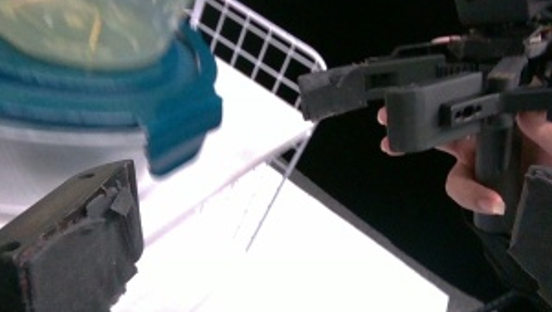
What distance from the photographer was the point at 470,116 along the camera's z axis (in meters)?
0.15

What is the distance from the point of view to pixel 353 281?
50.5 cm

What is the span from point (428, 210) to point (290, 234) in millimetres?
927

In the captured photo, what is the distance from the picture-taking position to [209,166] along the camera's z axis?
0.824 feet

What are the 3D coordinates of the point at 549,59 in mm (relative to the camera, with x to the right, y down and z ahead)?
(127, -45, 181)

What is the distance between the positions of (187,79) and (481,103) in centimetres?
12.4

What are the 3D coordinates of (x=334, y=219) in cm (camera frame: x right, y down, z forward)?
(8.8, 9.5, 59.1)

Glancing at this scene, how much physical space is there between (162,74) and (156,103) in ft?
0.08

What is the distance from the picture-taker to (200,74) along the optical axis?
0.635 ft

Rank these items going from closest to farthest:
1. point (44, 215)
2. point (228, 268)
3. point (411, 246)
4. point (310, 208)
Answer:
point (44, 215) < point (228, 268) < point (310, 208) < point (411, 246)

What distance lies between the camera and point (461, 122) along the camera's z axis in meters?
0.15

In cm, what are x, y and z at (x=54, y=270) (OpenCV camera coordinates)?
(-3.5, 1.8, 6.3)

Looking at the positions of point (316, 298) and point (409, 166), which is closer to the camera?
point (316, 298)

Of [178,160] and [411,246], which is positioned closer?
[178,160]

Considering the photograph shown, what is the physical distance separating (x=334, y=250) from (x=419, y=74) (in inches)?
14.41

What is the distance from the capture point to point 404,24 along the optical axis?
1.12 m

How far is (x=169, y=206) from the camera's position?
0.694ft

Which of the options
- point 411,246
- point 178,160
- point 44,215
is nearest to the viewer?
point 44,215

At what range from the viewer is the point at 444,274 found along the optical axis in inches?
54.63

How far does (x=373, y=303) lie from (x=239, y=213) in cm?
20.4

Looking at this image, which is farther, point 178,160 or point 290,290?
point 290,290

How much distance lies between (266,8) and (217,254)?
106.2cm

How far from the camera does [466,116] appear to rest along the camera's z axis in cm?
14.8
